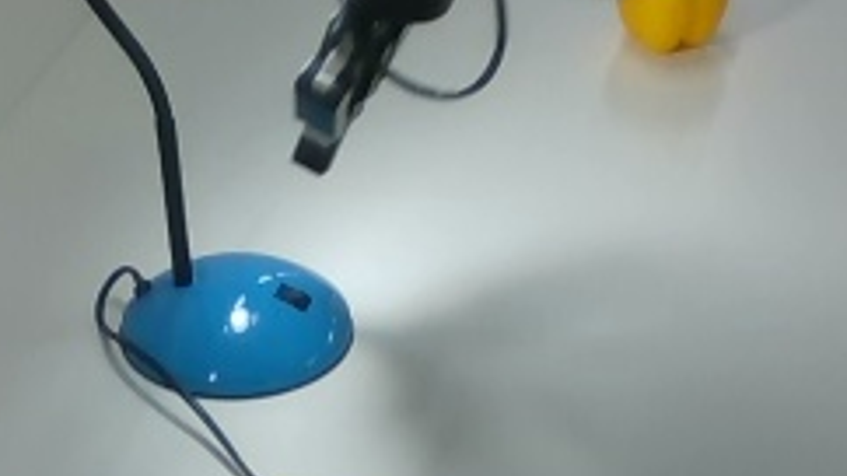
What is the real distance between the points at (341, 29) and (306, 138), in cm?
9.2
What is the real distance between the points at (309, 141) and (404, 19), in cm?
11.3
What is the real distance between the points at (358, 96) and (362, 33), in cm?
5.5
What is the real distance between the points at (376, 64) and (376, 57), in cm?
0.4
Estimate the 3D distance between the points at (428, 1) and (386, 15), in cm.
2.3
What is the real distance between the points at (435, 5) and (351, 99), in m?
0.082
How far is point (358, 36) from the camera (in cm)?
111.2
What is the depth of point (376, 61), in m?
1.138
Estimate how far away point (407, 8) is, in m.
1.098
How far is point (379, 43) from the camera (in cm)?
113.3
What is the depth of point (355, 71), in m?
1.131
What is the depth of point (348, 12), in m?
1.107
